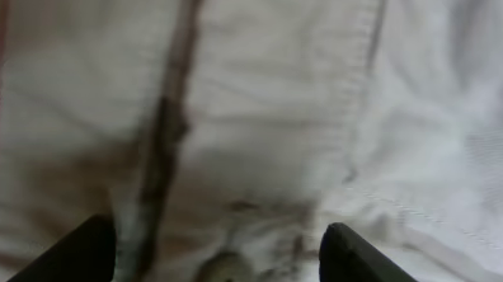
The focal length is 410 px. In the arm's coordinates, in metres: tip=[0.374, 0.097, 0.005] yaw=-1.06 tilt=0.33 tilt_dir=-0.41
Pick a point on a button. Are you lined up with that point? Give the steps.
Button: at (226, 280)
Where the gripper would land: (213, 230)
Error right in the picture ~ 0.003 m
Error up in the picture ~ -0.013 m
Picture right, in the arm's axes = (cos(yaw), sin(yaw)) = (cos(-1.06), sin(-1.06)) = (0.489, -0.872)
Picture up, in the arm's axes = (-sin(yaw), cos(yaw)) = (0.872, 0.489)
Move = error right * picture right + error up * picture up = 0.003 * (0.489, -0.872) + (-0.013) * (0.872, 0.489) = (-0.010, -0.009) m
New position = tip + move = (0.374, 0.097) + (-0.010, -0.009) = (0.364, 0.088) m
Length of the move = sqrt((-0.010)**2 + (-0.009)**2) = 0.013 m
Lined up (within 0.02 m)? 0.013 < 0.02, so yes
